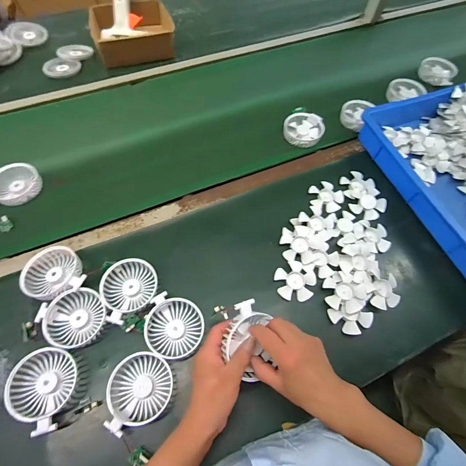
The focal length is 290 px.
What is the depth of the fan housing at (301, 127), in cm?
70.1
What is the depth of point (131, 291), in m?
0.476
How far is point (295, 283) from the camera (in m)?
0.522
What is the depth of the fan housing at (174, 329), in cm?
47.4
